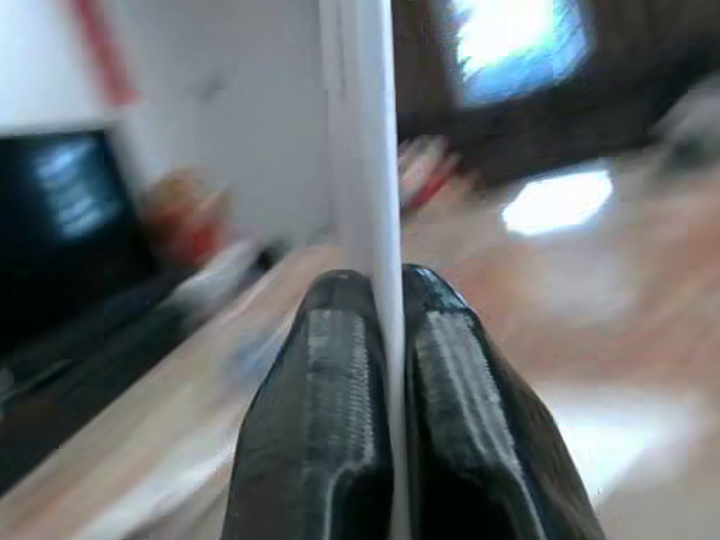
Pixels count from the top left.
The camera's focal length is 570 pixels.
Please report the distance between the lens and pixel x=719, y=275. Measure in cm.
44.1 centimetres

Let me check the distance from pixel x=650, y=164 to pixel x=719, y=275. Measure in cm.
45.0 centimetres

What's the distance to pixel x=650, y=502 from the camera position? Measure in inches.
10.3 inches

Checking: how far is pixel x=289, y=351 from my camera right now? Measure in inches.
2.7 inches

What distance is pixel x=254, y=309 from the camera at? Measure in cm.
76.2 centimetres

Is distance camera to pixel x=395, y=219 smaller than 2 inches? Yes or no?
No

